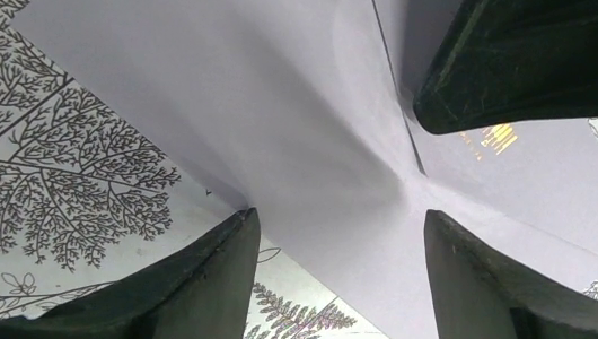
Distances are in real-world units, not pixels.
Say how far the point at [232, 53] is from the point at [465, 298]. Answer in a sentence.
Answer:
The real-world distance between the point at [232, 53] and the point at [465, 298] is approximately 8.5 cm.
Does the point at [204, 284] appear deeper in the image than the point at [493, 61]? Return a boolean.
Answer:
false
which one closer to camera, the point at [465, 298] or the point at [33, 103]? Answer in a sentence.
Answer:
Between the point at [33, 103] and the point at [465, 298], the nearer to the camera turns out to be the point at [465, 298].
From the camera's point of view, is the point at [31, 88] more than 20 cm away? Return a boolean.
Answer:
false
The point at [244, 2] is how far from the camera? Answer in a sentence.
Answer:
The depth at the point at [244, 2] is 12.7 cm.
Give the depth of the point at [232, 53] relative to the camera. Answer in a sentence.
Answer:
The range from the camera to the point at [232, 53] is 13.2 cm.
